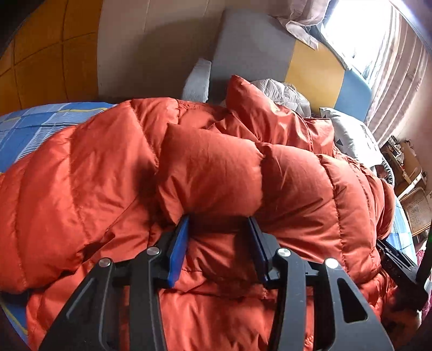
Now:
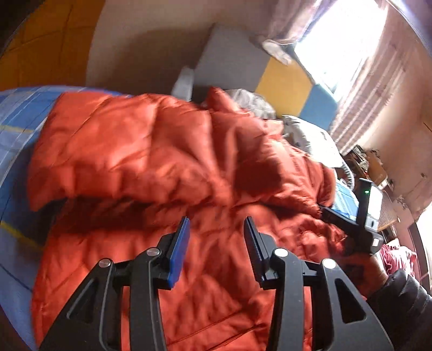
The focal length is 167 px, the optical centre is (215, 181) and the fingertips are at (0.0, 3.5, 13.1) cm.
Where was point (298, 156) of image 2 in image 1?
[362, 175]
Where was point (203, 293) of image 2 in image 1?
out of view
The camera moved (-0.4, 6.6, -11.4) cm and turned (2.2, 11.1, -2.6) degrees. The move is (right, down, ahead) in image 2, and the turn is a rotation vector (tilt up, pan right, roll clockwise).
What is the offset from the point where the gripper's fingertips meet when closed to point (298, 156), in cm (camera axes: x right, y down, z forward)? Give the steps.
Same point in image 1: (362, 175)
Lens distortion: too large to triangulate
Depth by eye ≈ 31.6 cm
Right of the camera ≈ 17.3 cm
Down from the camera ≈ -5.2 cm
Offset = (right, down, depth) − fingertips = (17.3, -5.2, 31.6) − (0.0, 3.5, 13.1) = (17.3, -8.7, 18.5) cm
Between the fingers? no
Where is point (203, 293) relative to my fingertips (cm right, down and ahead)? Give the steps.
Same point in image 1: out of view, so can't triangulate
Depth by eye ≈ 11.1 cm
Right of the camera ≈ -1.0 cm
Down from the camera ≈ 9.0 cm
Offset = (right, down, depth) − fingertips = (-1.0, 9.0, 11.1) − (0.0, 3.5, 13.1) = (-1.0, 5.5, -2.0) cm
Between the fingers? no
